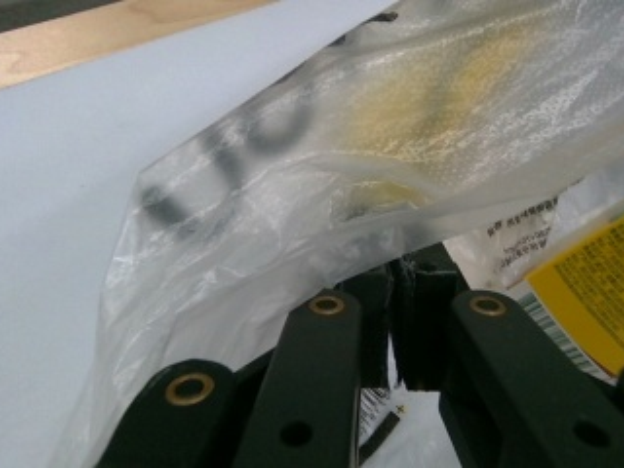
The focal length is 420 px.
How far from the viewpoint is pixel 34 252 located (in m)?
0.141

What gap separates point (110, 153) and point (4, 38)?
4.13 inches

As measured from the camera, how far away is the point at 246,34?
21.4cm

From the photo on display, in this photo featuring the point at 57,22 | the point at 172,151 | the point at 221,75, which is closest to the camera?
the point at 172,151

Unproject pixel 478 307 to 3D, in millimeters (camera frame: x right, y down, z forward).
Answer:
(30, 13, 75)

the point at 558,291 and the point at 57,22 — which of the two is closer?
the point at 558,291

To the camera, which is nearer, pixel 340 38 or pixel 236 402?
pixel 236 402

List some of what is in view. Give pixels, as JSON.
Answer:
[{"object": "bag film", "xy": [314, 166]}]

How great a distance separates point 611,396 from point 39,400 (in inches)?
5.33

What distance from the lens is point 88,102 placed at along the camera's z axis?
0.572 feet

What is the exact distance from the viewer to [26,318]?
13.1cm

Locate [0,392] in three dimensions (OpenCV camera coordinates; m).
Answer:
(-0.085, 0.043, 0.120)

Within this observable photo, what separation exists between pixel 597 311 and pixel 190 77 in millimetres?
182

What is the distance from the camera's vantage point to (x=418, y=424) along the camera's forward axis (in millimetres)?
130

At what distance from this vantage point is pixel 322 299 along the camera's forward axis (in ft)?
0.259

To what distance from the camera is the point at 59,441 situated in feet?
0.381

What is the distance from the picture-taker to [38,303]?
133 millimetres

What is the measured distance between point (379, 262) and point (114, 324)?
79 millimetres
